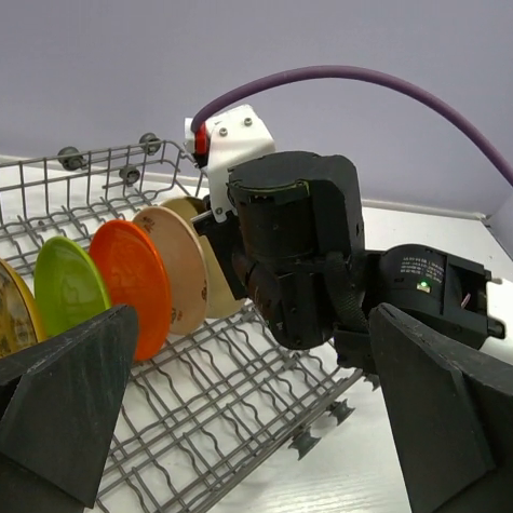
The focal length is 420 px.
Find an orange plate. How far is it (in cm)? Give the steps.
Location: (129, 261)
Edges: (110, 222), (163, 343)
Size in pixels = √((163 − 110)² + (343 − 222)²) = 132 px
Actual size ≈ 13.7 cm
Distance = focal length × actual size / size in pixels = 420 × 13.7 / 132 = 43.6 cm
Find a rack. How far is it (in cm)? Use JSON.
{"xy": [225, 396], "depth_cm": 47.8}
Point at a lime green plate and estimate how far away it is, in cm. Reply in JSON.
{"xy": [70, 294], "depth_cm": 42.0}
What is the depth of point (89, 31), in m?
0.545
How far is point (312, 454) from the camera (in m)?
0.464
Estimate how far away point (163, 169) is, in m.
0.714
